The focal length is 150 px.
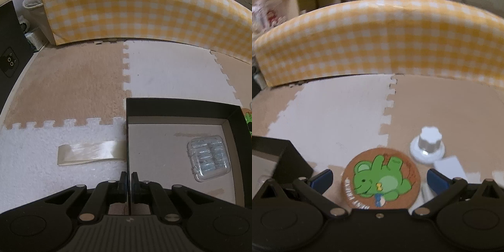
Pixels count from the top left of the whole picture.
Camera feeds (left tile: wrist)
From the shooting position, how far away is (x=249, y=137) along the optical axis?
170 mm

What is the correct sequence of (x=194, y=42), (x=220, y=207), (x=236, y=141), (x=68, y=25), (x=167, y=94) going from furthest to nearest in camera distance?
(x=194, y=42), (x=68, y=25), (x=167, y=94), (x=236, y=141), (x=220, y=207)

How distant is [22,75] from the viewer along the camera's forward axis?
34.1 centimetres

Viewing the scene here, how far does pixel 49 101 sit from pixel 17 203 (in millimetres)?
220

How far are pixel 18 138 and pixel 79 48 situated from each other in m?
0.31

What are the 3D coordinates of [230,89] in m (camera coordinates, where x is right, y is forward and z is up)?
(0.280, 0.307, 0.108)

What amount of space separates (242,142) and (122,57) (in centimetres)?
33.3

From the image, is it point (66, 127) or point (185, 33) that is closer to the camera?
point (66, 127)

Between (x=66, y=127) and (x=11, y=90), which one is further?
(x=11, y=90)

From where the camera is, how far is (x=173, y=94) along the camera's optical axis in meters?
0.29

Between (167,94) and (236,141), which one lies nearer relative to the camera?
(236,141)

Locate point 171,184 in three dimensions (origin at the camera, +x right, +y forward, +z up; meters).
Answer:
(0.071, 0.200, -0.089)

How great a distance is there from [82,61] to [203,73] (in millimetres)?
320

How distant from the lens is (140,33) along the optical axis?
376 mm

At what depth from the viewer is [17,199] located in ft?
0.60

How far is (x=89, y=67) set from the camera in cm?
33.4

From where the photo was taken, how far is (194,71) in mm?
330

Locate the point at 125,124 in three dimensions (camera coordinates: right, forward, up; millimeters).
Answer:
(-1, 253, 3)

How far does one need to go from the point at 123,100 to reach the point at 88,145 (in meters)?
0.11

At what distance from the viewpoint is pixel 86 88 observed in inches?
11.68

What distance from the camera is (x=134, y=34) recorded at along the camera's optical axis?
0.38 meters

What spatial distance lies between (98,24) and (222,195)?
19.79 inches

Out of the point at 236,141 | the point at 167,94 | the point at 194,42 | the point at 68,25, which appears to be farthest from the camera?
the point at 194,42
